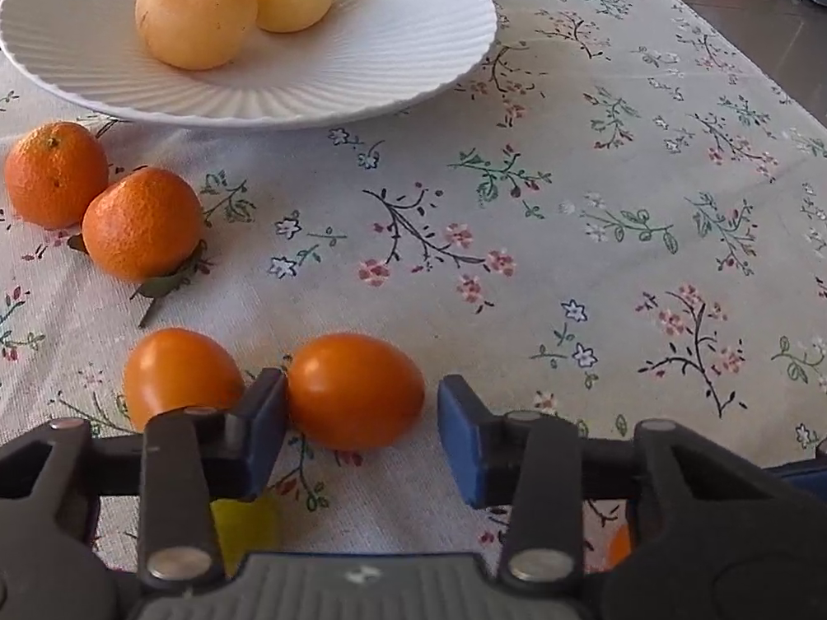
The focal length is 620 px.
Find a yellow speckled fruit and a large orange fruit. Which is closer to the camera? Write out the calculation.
Yellow speckled fruit: pixel (245, 526), depth ≈ 12.7 cm
Large orange fruit: pixel (144, 226), depth ≈ 17.0 cm
Depths: 12.7 < 17.0
Closer to the camera: yellow speckled fruit
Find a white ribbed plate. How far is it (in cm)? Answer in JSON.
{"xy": [410, 21], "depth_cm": 26.1}
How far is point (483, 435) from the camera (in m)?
0.103
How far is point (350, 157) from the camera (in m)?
0.232
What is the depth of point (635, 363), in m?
0.188
